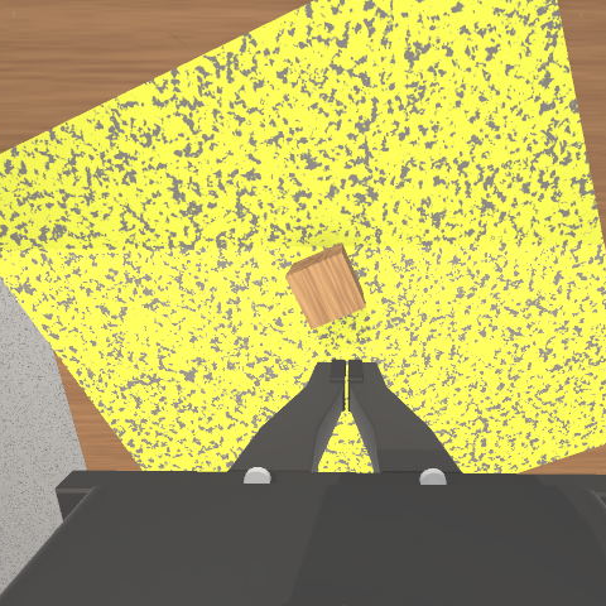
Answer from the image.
Lining up the fingers on the block means moving them 1.3cm left and 0.9cm up.
Lining up the fingers on the spot at pixel <441, 8> means moving them 5.4cm right and 16.3cm up.
The z-distance from the camera to the block is 22.7cm.
For the fingertips to be even with the spot at pixel <441, 8>, the arm must advance 13.0cm.
